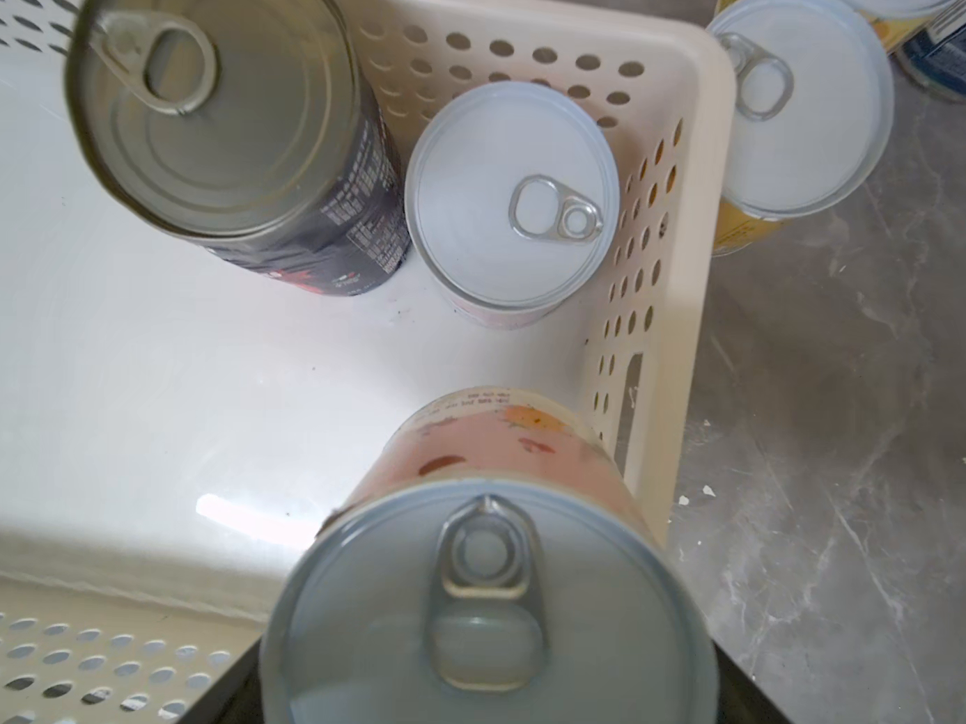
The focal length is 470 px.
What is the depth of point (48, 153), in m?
0.23
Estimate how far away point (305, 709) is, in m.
0.07
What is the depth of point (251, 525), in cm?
23.2
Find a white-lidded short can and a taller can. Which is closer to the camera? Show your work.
White-lidded short can: at (512, 197), depth ≈ 16.7 cm
Taller can: at (233, 136), depth ≈ 12.1 cm
Compare the depths: 12.1 < 16.7
Answer: taller can
